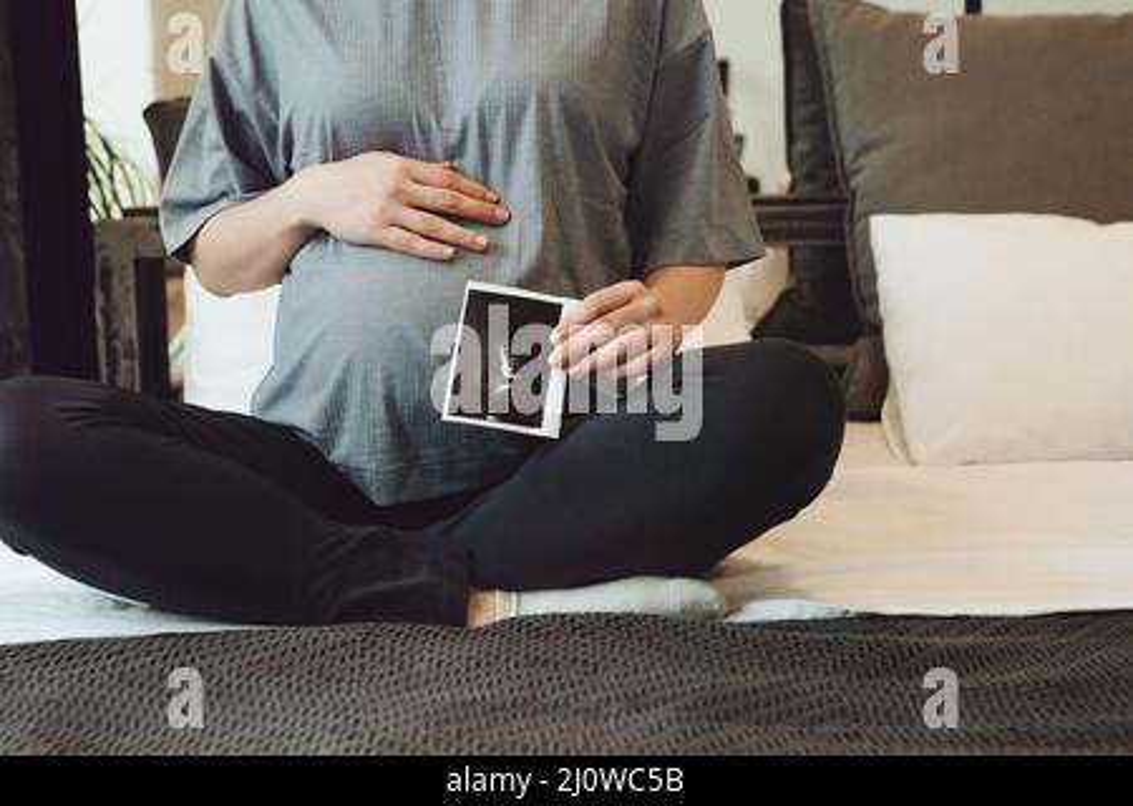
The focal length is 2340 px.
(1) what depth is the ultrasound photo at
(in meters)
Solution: 1.80 m
